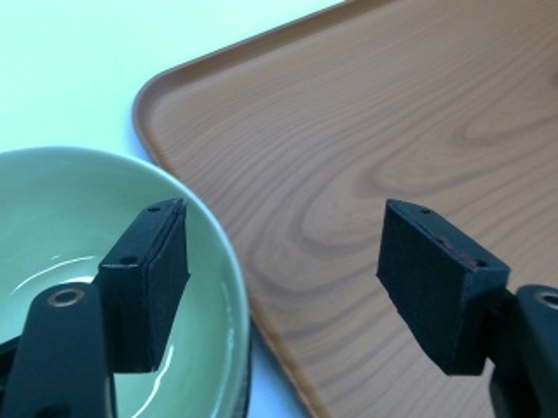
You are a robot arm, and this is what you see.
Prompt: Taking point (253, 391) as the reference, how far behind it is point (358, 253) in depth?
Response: by 3.6 cm

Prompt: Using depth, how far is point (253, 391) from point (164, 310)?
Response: Straight line: 10.2 cm.

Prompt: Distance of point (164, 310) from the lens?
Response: Roughly 8.0 cm.

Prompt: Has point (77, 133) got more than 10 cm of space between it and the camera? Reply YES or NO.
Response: YES.

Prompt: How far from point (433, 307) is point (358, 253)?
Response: The distance is about 11.7 cm.

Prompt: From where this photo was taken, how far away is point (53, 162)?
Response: Somewhere near 12.4 cm.

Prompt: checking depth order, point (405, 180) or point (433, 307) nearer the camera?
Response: It looks like point (433, 307) is nearer.

